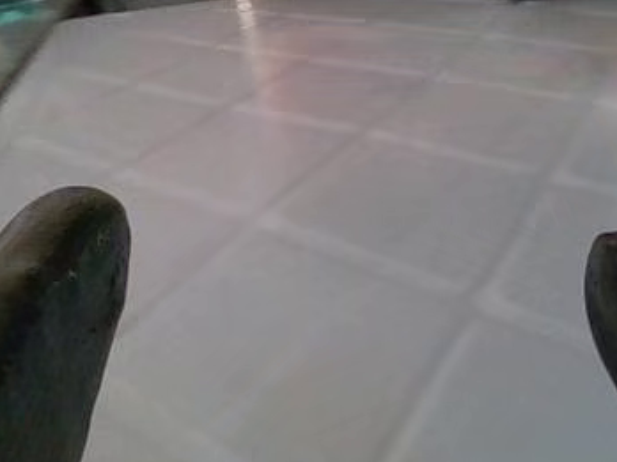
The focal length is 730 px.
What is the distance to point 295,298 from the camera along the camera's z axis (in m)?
0.272

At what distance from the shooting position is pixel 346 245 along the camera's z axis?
0.993 feet

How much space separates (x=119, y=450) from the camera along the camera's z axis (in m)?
0.211

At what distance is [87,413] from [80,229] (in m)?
0.023

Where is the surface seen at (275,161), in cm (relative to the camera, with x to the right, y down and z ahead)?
(-1.7, -3.8, 38.6)

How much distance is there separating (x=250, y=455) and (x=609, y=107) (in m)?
0.314

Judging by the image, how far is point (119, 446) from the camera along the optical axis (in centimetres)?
21.3

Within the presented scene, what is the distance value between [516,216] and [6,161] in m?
0.297

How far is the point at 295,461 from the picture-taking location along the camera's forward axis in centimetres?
20.3

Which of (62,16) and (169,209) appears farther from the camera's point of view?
(62,16)

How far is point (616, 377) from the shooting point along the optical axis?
9.7 centimetres

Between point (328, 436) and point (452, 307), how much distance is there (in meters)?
0.074

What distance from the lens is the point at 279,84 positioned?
504 millimetres

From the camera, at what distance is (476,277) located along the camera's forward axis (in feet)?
0.899

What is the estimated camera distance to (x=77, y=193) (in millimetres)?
93

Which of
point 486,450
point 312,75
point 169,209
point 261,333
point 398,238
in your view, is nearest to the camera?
point 486,450

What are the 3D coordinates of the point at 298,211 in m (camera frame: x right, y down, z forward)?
(-0.004, -0.010, 0.332)

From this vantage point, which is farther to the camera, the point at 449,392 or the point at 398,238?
the point at 398,238

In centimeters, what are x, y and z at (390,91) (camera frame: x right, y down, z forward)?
(5.5, -9.4, 47.1)

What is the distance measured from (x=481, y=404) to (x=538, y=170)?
0.548 ft

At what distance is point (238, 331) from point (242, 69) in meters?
0.330

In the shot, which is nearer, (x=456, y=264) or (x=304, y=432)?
(x=304, y=432)

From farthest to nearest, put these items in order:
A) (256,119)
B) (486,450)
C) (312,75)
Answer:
(312,75) → (256,119) → (486,450)
